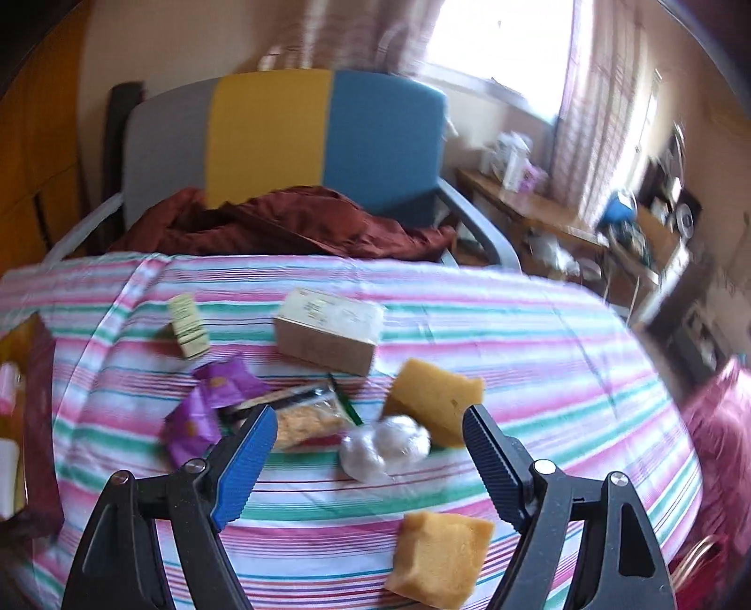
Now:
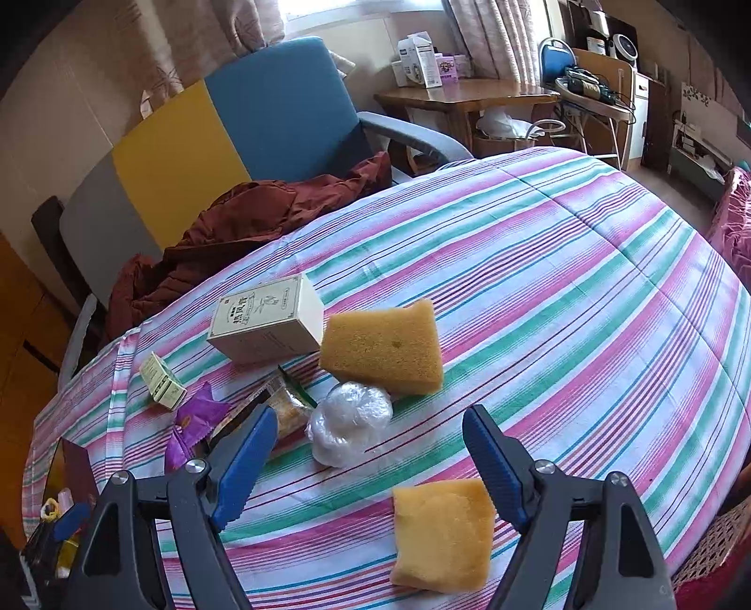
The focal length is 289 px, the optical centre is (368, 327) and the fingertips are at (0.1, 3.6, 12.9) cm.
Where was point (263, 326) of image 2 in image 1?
[339, 335]
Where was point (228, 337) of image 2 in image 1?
[298, 327]
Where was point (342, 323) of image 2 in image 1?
[418, 367]
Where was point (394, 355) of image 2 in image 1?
[450, 409]
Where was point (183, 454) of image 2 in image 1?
[203, 413]
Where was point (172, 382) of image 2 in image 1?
[205, 334]
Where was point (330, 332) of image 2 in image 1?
[407, 370]
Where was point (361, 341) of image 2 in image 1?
[430, 388]
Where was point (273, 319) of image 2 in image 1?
[351, 334]
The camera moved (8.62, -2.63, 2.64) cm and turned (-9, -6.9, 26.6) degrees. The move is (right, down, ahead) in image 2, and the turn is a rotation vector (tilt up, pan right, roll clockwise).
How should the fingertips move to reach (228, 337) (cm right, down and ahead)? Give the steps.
Match in image 1: (298, 327)
Lens distortion: too large to triangulate
Estimated depth ≈ 23.3 cm
Right of the camera ≈ -12.4 cm
Down from the camera ≈ 0.9 cm
From the fingertips = (right, down, depth) - fingertips = (-12.4, 0.9, 23.3) - (0.1, 3.6, 12.9) = (-12.5, -2.7, 10.4) cm
Between the fingers? no
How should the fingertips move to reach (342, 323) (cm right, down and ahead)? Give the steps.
Match in image 1: (418, 367)
Lens distortion: small
Without the rotation = (418, 367) rotated by (9, 6.9, -26.6) degrees = (456, 288)
Disparity in x = 456 - 342 = 114 px
Pixels from centre = 456 - 368 = 88 px
Depth = (focal length · move right - pixels from centre · move ahead) / disparity = (289 · 8.62 - 88 · 2.64) / 114 = (2491.18 - 232.32) / 114 = 2258.86 / 114 = 19.8 cm
Right of the camera = (x - centre x) · depth / focal length = (342 - 368) · 19.8 / 289 = -1.8 cm
Down from the camera = (y - centre y) · depth / focal length = (323 - 327) · 19.8 / 289 = -0.3 cm
From the fingertips = (right, down, depth) - fingertips = (-1.8, -0.3, 19.8) - (0.1, 3.6, 12.9) = (-1.9, -3.9, 6.9) cm
Between the fingers? no
